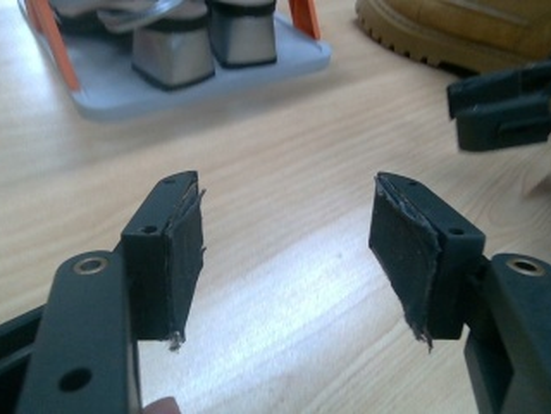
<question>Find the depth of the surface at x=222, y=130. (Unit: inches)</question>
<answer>The depth of the surface at x=222, y=130 is 10.9 inches.</answer>
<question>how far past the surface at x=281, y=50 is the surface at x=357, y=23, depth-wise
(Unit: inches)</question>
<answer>Relative to the surface at x=281, y=50, the surface at x=357, y=23 is further back by 3.7 inches.</answer>
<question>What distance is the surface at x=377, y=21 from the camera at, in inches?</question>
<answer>Judging by eye, the surface at x=377, y=21 is 16.1 inches from the camera.</answer>
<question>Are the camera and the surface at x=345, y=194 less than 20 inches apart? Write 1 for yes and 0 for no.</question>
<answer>1</answer>
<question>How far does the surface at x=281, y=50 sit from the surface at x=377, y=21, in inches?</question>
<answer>Measured point to point, the surface at x=377, y=21 and the surface at x=281, y=50 are 5.0 inches apart.</answer>
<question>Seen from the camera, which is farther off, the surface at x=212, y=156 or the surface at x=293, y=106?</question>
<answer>Comparing how far the surface at x=212, y=156 and the surface at x=293, y=106 are from the camera, the farther is the surface at x=293, y=106.</answer>
